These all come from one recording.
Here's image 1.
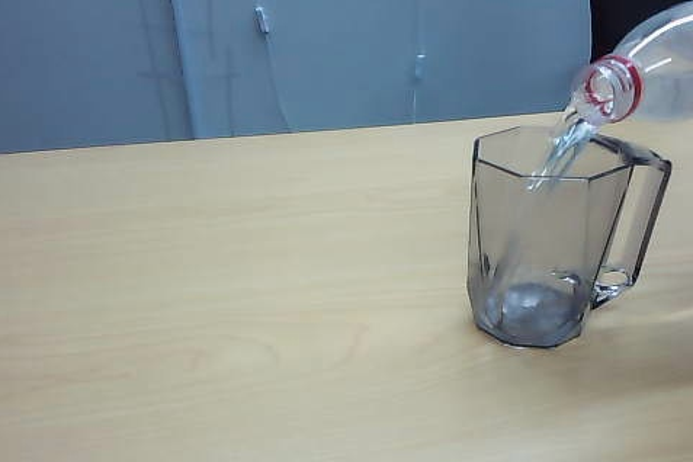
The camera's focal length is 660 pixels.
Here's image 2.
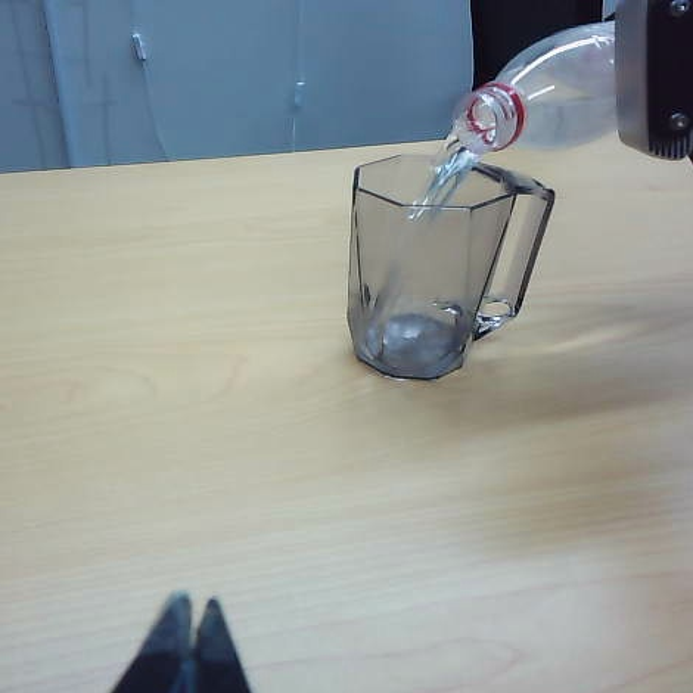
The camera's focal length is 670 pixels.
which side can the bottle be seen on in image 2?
right
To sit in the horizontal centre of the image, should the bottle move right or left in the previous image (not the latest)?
left
